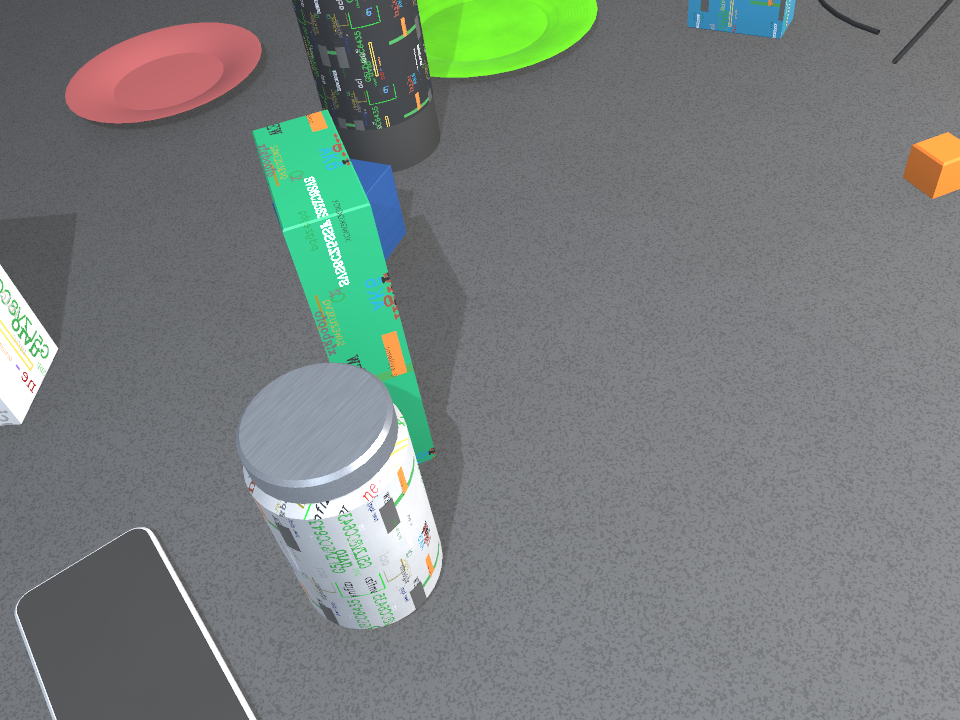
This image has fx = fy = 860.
* **3D dist the jar located at (342, 492) to the plate located at (499, 33) (mm):** 597
* **measured depth of the spot at (376, 202) (mm):** 572
* **deeper object, the jar located at (342, 492) vs the block located at (935, 165):** block
* **the plate located at (499, 33) depth estimate (mm):** 805
* **camera range to the spot at (469, 76) (mm):** 736
